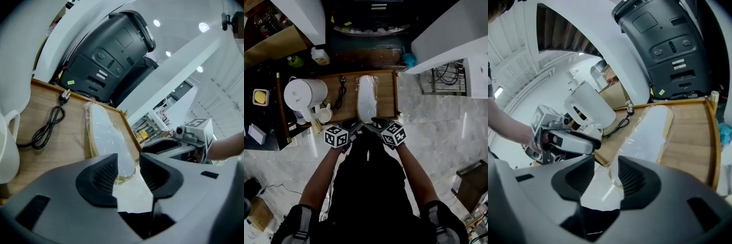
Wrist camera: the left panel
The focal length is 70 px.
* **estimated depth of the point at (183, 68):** 17.1 inches
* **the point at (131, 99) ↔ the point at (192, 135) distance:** 28.1 inches
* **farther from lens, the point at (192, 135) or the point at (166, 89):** the point at (166, 89)
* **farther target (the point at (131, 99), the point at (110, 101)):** the point at (110, 101)
